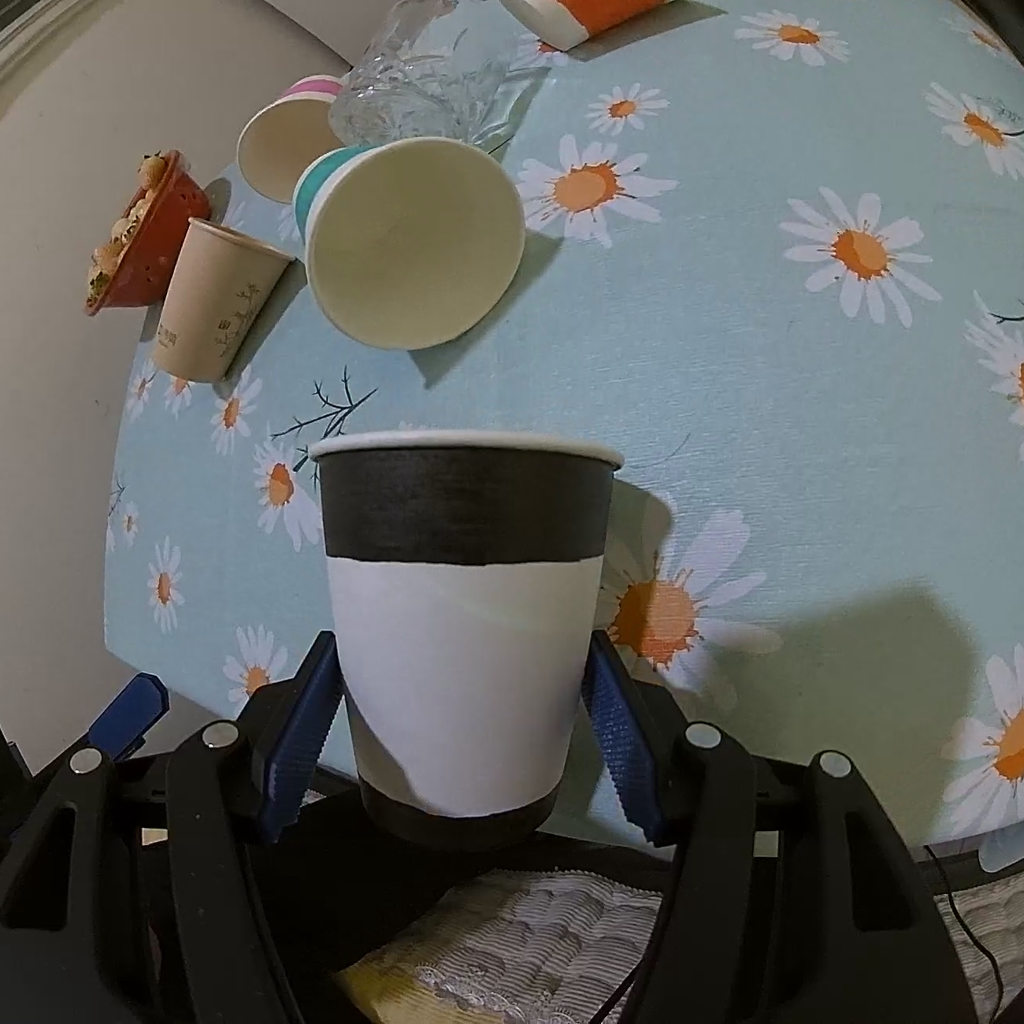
**Question:** If the camera were centred on the black-banded white cup at 461,542 and should pan to centre the beige mug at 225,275, which pan direction would be an error, left or right? Answer in JSON.
**Answer:** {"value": "right"}

**Question:** If you push the beige mug toward the centre of the photo, on which side of it are you, right or left? Answer in JSON.
**Answer:** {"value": "left"}

**Question:** A curtain is lowered over the photo from its top edge. Which of the black-banded white cup at 461,542 or the teal-sleeved cup at 413,229 gets covered first? Answer in JSON.
**Answer:** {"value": "the teal-sleeved cup"}

**Question:** Moving a pointer rightward across the image, is the pink cup at 287,136 reached after the black-banded white cup at 461,542? Answer in JSON.
**Answer:** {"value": "no"}

**Question:** Viewing this photo on a small screen that starts at the top and scrolls down, which of the teal-sleeved cup at 413,229 or the black-banded white cup at 461,542 comes into view last? Answer in JSON.
**Answer:** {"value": "the black-banded white cup"}

**Question:** Suppose the beige mug were placed in the black-banded white cup at 461,542's spot. Would it appear larger in the camera image than it does now? Answer in JSON.
**Answer:** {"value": "yes"}

